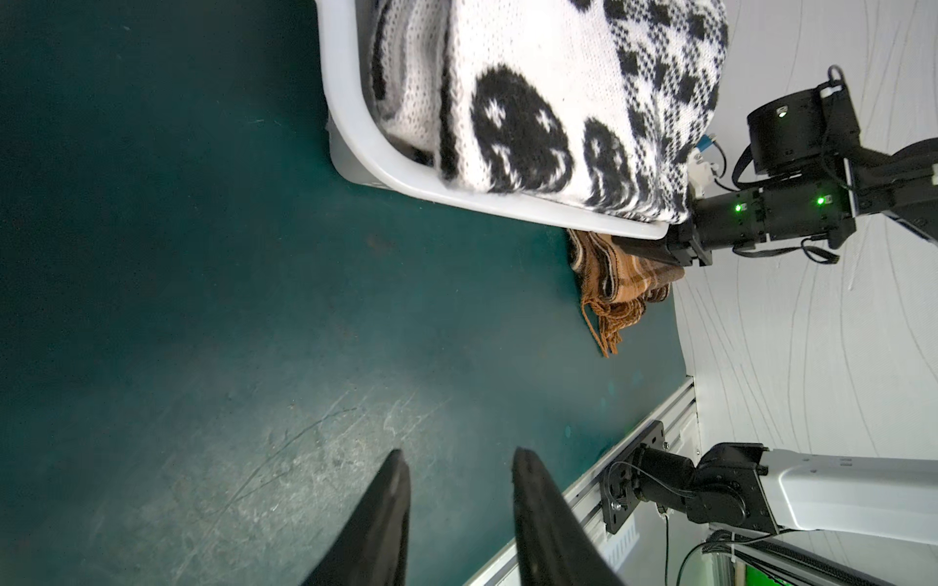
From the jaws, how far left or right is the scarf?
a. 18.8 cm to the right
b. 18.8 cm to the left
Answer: a. 18.8 cm to the right
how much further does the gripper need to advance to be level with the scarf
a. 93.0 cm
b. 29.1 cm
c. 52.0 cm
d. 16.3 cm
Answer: b. 29.1 cm
